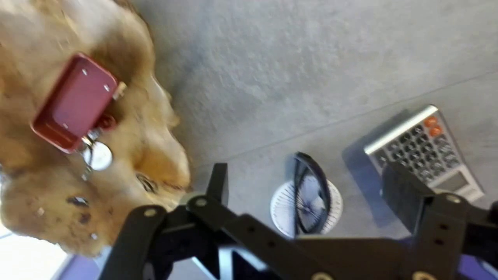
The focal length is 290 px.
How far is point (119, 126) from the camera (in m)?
0.348
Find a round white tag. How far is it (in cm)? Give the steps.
Pixel: (101, 162)
Edges: (88, 164), (109, 148)
Apparent span = sqrt((109 - 88)^2 + (164 - 148)^2) = 26 px
Actual span ≈ 3.4 cm
Distance = focal length * actual span / apparent span = 290 * 3.4 / 26 = 37.9 cm
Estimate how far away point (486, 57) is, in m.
0.365
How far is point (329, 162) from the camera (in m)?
0.401
